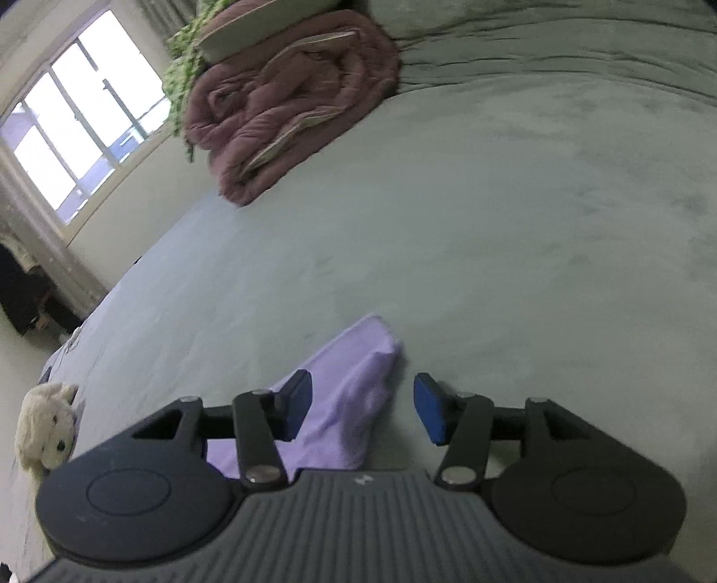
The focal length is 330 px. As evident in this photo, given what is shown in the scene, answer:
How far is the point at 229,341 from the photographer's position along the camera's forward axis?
290 millimetres

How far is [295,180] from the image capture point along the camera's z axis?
0.54 metres

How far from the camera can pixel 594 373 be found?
0.11 m

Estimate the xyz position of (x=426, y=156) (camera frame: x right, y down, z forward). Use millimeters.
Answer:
(70, -151, 329)

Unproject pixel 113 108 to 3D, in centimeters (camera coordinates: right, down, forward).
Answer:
(-176.6, -134.3, 157.2)

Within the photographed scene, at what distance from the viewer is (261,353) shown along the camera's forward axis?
0.820 ft

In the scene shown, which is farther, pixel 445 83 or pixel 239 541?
pixel 445 83

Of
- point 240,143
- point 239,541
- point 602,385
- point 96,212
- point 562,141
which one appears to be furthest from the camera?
point 96,212

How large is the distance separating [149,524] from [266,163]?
2.235ft

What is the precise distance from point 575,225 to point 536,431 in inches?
6.02

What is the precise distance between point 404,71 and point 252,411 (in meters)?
0.76

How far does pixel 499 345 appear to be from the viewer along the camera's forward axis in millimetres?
151

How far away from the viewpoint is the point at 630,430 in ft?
0.29

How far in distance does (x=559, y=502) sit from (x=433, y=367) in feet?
0.40

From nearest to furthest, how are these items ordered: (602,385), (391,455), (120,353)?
(602,385), (391,455), (120,353)

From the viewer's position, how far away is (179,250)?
28.12 inches

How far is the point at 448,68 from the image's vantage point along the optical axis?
481mm

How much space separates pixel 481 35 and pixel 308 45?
0.35 metres

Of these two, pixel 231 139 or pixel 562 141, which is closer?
pixel 562 141

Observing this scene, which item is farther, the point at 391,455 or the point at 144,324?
the point at 144,324

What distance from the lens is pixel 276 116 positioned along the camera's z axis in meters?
0.59

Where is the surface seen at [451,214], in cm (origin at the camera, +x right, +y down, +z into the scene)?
(6.8, -6.3, 24.0)

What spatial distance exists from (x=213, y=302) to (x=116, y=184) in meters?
2.19
